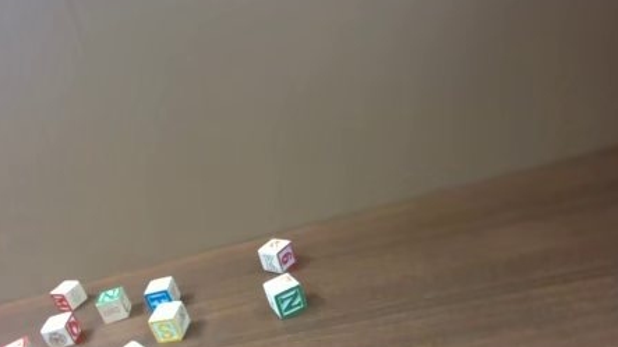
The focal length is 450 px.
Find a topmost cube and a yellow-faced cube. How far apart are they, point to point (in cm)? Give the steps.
Topmost cube: pixel (275, 252), depth ≈ 52.9 cm
Yellow-faced cube: pixel (170, 319), depth ≈ 46.5 cm
Gap across the image ≈ 12.8 cm
Depth gap = 52.9 - 46.5 = 6.4 cm
Straight-line distance = √(gap across the image² + depth gap²) = √(12.8² + 6.4²) = 14.3 cm
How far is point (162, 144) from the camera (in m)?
0.602
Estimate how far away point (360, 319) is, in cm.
41.7
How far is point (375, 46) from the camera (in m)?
0.542
